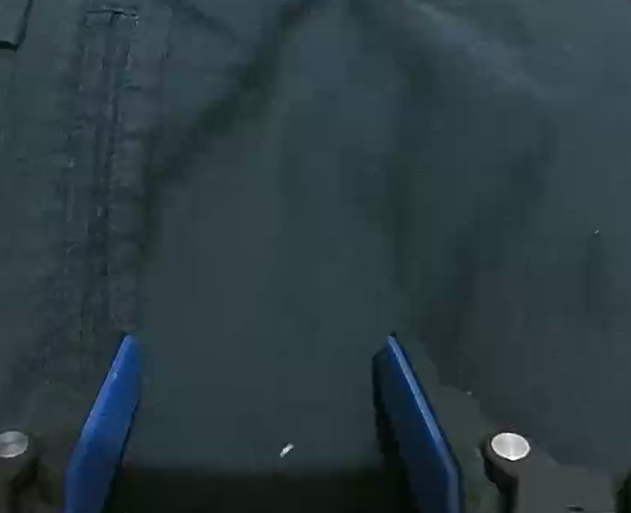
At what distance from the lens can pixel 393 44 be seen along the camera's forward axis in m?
0.157

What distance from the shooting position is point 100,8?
0.440 ft

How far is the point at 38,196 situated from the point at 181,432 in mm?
67

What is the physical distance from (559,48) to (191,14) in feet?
0.409

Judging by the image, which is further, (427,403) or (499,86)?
(499,86)

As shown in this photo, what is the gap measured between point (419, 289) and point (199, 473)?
0.221 feet

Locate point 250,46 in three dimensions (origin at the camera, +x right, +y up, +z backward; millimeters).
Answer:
(-19, 63, -149)

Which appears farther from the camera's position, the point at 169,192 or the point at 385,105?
the point at 385,105

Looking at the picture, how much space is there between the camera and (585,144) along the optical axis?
13.9cm

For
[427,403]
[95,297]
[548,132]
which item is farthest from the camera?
[548,132]

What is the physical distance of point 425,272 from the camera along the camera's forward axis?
130 mm

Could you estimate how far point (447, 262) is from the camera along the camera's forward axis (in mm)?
129

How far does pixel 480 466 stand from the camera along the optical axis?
7.7 centimetres

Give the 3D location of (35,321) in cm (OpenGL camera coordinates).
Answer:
(-6.5, -1.6, -10.9)

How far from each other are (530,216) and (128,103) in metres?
0.111

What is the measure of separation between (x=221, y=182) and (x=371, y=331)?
0.054 meters

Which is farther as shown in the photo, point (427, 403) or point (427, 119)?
point (427, 119)

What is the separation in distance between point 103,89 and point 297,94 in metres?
0.056

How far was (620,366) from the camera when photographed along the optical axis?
0.113m

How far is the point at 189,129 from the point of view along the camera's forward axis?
13.5 centimetres

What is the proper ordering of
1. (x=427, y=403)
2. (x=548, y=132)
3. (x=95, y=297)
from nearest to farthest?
(x=427, y=403) → (x=95, y=297) → (x=548, y=132)

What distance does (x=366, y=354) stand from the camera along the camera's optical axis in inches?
4.75

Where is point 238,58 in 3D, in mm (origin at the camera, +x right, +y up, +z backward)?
(-22, 59, -147)
